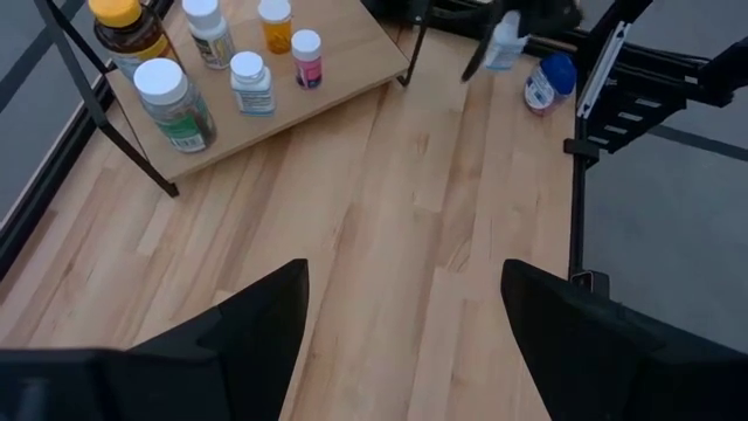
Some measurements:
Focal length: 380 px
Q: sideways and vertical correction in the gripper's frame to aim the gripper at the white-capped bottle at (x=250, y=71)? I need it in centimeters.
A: left 16.5 / up 6.2
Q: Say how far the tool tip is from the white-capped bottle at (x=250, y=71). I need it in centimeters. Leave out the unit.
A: 43.1
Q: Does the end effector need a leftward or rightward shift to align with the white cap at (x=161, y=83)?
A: left
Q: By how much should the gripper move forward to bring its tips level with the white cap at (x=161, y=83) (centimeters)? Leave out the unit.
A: 32.8
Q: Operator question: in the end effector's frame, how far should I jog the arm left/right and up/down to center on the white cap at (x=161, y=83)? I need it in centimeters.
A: left 24.1 / up 5.0
